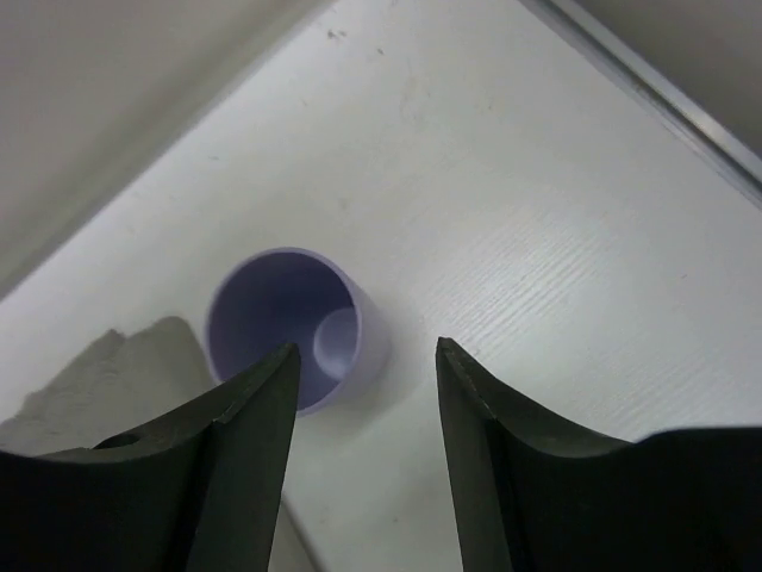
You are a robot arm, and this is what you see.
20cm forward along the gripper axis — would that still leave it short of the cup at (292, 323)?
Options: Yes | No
No

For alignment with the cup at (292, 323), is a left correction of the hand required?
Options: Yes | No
Yes

